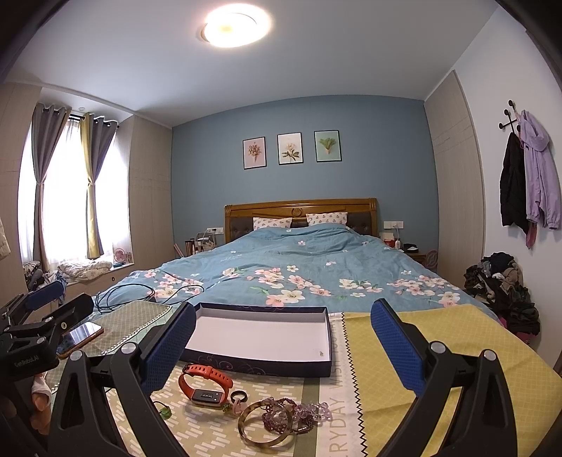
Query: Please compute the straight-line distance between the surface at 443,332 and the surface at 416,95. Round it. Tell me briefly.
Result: Best guess: 3.0 metres.
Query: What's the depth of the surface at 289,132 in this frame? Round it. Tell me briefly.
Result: Around 2.4 metres.
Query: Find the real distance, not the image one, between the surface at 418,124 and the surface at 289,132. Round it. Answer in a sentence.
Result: It's about 1.7 metres.
